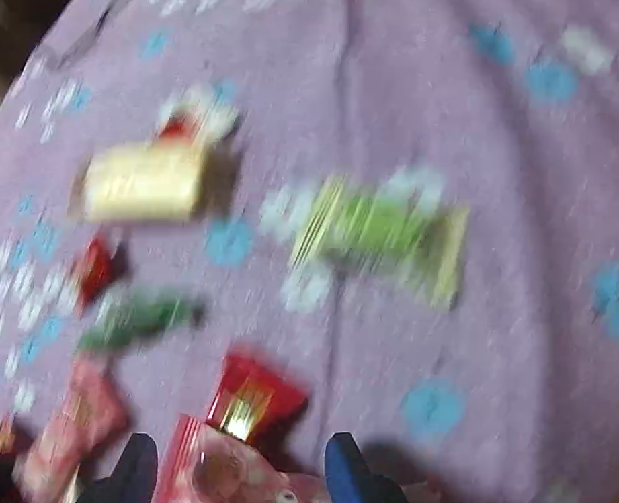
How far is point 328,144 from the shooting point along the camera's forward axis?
0.576 ft

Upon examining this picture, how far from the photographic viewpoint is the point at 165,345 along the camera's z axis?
0.170 meters

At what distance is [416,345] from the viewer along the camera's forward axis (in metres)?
0.133

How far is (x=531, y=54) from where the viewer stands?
0.502 ft

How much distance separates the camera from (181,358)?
16.5 centimetres

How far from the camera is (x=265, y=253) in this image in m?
0.168

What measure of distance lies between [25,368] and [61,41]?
37.2 cm

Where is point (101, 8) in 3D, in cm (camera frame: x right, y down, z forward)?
(-21.0, -28.7, 36.3)

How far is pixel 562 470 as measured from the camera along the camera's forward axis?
0.322ft

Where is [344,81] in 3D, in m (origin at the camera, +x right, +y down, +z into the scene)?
(0.019, -0.081, 0.184)

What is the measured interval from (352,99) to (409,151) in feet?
0.131

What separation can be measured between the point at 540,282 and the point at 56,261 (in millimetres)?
257

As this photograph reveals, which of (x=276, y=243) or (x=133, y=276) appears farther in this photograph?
(x=133, y=276)

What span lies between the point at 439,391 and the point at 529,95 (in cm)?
12.5

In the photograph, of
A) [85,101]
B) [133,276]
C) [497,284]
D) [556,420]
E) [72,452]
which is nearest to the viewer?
[556,420]

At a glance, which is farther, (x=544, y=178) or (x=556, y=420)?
(x=544, y=178)

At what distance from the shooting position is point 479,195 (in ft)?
0.464
